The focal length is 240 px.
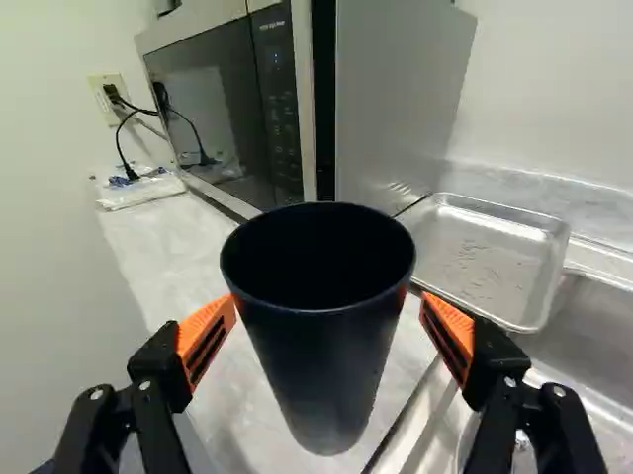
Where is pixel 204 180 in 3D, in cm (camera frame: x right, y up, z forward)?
(-26.3, 14.5, 51.2)

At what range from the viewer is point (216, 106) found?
33.9cm

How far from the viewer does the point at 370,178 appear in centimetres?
32.5

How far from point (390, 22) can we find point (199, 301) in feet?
1.284

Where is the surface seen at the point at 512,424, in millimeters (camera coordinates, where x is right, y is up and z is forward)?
(72, -68, 89)

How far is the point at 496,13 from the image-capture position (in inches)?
15.48

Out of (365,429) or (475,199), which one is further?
(475,199)

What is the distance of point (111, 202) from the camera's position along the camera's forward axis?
21.54 inches

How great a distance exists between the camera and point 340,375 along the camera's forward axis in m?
0.102

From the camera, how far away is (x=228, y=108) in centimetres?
31.7

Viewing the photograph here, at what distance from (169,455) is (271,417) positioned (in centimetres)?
14.0

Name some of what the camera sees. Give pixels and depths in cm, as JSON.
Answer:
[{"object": "sink", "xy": [593, 330], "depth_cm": 34.9}, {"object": "tray", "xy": [485, 263], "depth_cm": 35.7}, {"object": "cup", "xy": [330, 355], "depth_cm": 9.1}]

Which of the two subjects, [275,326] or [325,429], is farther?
[325,429]

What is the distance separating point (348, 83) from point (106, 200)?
2.035 ft

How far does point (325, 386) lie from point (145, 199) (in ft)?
2.245

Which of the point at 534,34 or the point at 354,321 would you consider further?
the point at 534,34

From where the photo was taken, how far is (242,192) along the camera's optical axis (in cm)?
40.2

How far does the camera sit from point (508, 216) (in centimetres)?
45.7
